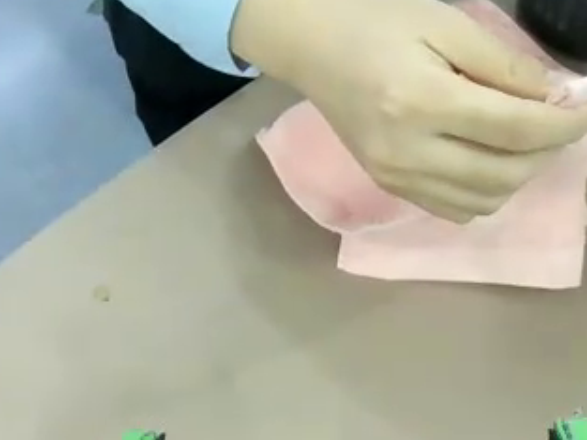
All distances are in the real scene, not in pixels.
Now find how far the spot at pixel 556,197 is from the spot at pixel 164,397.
42.7 cm
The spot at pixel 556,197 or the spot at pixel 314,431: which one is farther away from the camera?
the spot at pixel 556,197
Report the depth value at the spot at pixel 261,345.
59.9 cm
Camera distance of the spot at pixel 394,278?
63.1 cm
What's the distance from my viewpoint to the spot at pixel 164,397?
57.6 cm
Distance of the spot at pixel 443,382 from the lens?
57.8 cm
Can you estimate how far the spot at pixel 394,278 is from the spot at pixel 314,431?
16.5 cm
